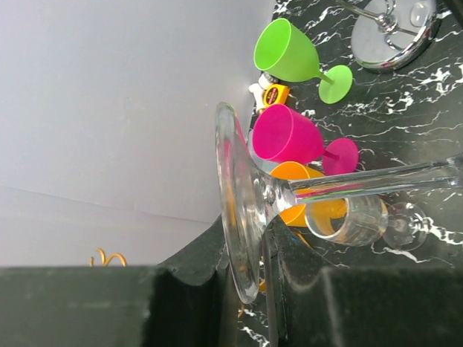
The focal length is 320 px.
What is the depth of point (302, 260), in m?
0.083
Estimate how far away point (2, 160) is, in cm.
49.9
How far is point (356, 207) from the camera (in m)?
0.324
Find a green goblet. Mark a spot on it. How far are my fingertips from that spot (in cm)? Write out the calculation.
Where the fingertips would meet: pixel (252, 210), depth ≈ 14.9 cm
Green goblet: pixel (285, 53), depth ≈ 47.4 cm
Forward = object depth - fingertip depth = 47.4 - 14.9 = 32.5 cm
Right of the fingertips ≈ 4.4 cm
Down from the fingertips ≈ -19.2 cm
Total distance = √(forward² + right² + down²) = √(32.5² + 4.4² + (-19.2)²) = 38.0 cm
